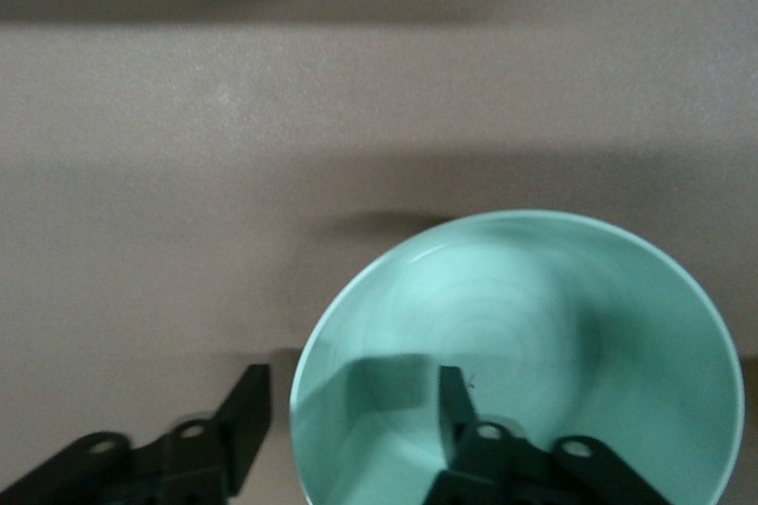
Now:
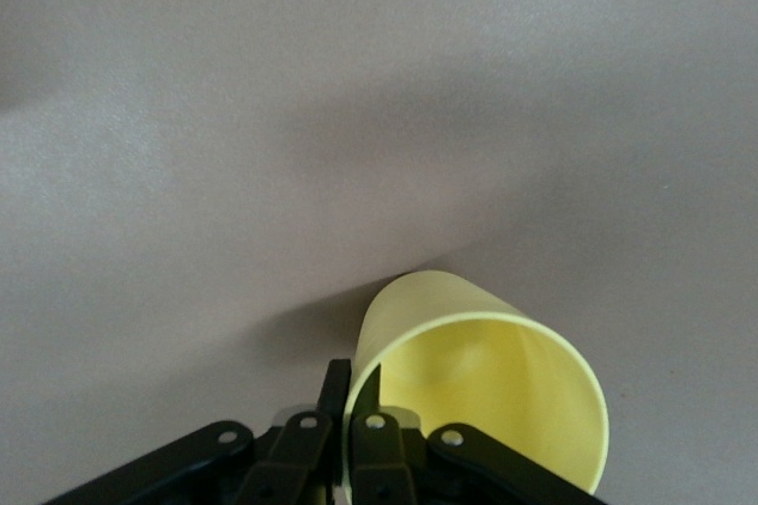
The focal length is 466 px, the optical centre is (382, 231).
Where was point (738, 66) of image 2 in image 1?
out of view
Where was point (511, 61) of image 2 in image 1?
out of view
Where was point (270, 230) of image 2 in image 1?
[726, 248]
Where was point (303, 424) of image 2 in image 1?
on the gripper
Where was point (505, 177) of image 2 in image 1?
out of view
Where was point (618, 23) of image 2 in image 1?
out of view
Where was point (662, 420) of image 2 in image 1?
out of view
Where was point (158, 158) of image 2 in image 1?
[653, 130]
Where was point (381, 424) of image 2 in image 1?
on the gripper
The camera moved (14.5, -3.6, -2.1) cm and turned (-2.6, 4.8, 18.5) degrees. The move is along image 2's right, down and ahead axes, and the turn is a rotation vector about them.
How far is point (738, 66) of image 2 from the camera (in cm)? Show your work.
In image 1: out of view, so can't triangulate
Depth: about 20.2 cm
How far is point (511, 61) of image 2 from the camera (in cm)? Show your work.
In image 1: out of view, so can't triangulate
Depth: about 18.7 cm
